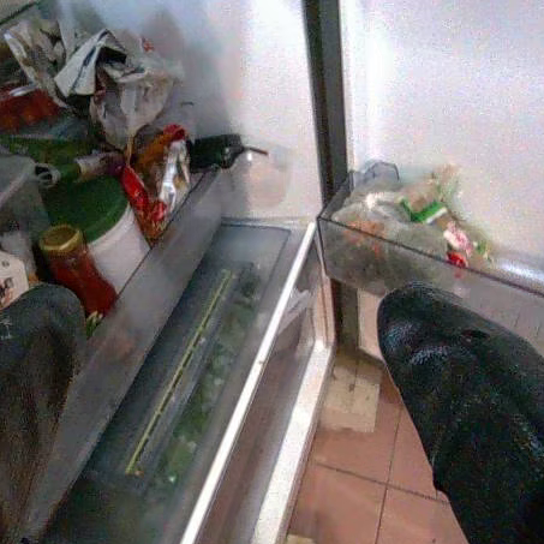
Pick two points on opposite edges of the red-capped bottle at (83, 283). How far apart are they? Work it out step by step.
Real size ≈ 10.4 cm
Opposite edges: (50, 227), (102, 315)
Apparent size = √((102 - 50)² + (315 - 227)²) = 102 px
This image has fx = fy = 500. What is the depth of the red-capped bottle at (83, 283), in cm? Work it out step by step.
Distance = focal length · real size / apparent size = 500 · 10.4 / 102 = 51.0 cm
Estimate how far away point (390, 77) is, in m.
0.500
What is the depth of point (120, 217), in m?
0.529
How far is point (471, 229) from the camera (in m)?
0.532
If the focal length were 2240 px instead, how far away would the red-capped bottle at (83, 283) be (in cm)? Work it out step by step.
Distance = focal length · real size / apparent size = 2240 · 10.4 / 102 = 228.4 cm
